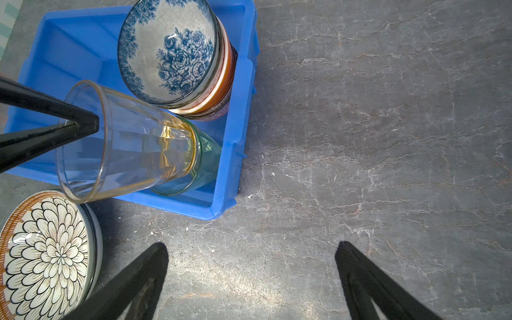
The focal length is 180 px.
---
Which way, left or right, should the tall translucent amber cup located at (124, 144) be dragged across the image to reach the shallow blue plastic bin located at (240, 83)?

right

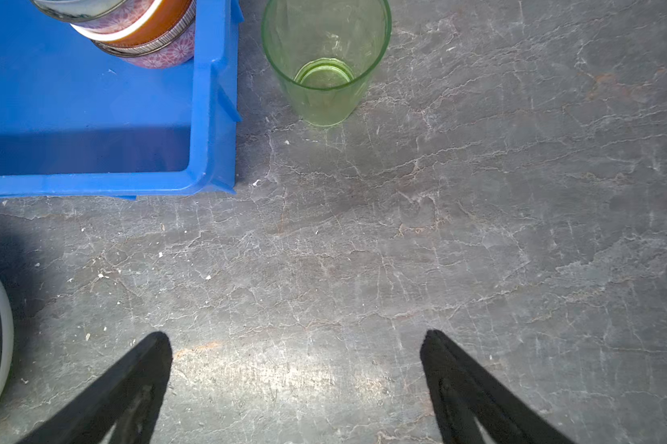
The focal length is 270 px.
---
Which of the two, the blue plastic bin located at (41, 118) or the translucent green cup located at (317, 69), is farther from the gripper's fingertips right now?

the blue plastic bin

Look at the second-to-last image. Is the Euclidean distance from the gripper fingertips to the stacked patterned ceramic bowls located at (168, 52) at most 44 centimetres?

yep

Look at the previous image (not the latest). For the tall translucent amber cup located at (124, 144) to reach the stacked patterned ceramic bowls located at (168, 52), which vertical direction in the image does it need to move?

up

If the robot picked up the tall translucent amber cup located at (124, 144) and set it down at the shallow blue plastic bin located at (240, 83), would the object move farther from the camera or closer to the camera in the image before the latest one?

farther

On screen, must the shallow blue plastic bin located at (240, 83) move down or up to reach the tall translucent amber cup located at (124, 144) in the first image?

down

